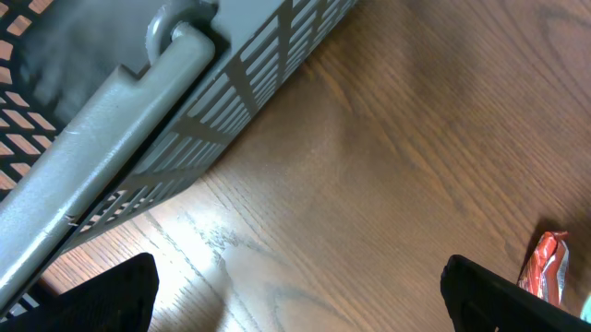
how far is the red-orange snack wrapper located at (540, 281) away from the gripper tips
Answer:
The red-orange snack wrapper located at (540, 281) is 36.5 centimetres away.
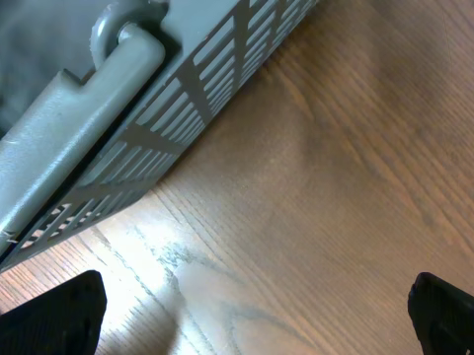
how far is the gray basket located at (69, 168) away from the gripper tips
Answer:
The gray basket located at (69, 168) is 7.4 centimetres away.
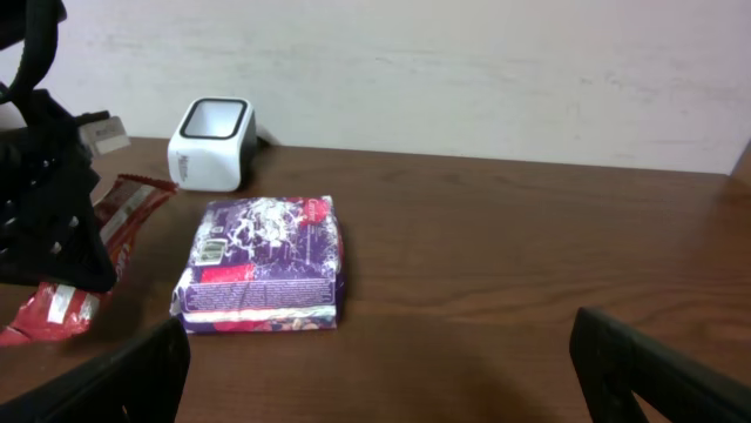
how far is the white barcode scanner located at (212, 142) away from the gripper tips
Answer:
The white barcode scanner located at (212, 142) is 42.3 centimetres away.
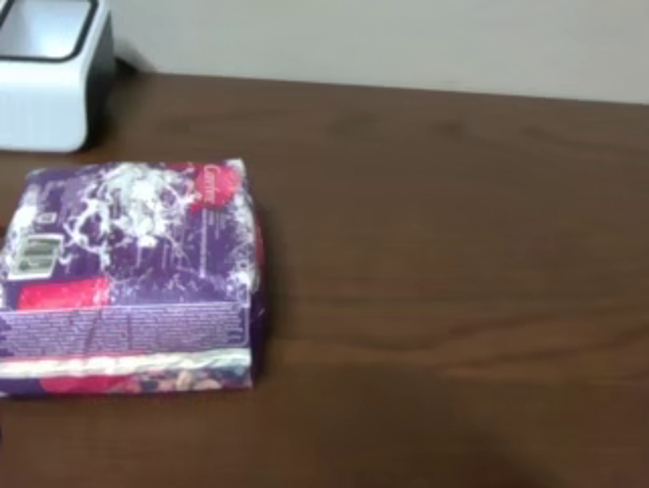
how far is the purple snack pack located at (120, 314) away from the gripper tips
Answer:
The purple snack pack located at (120, 314) is 19.3 centimetres away.
